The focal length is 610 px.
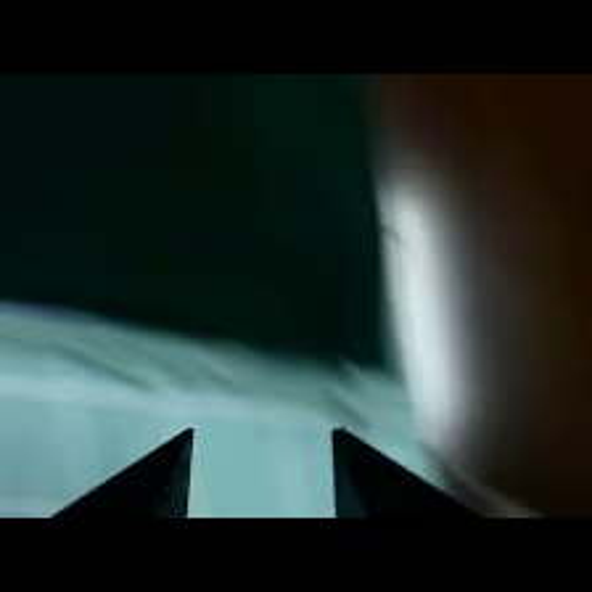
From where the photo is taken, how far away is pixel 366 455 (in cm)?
16.8

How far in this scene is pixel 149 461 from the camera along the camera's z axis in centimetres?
16.3
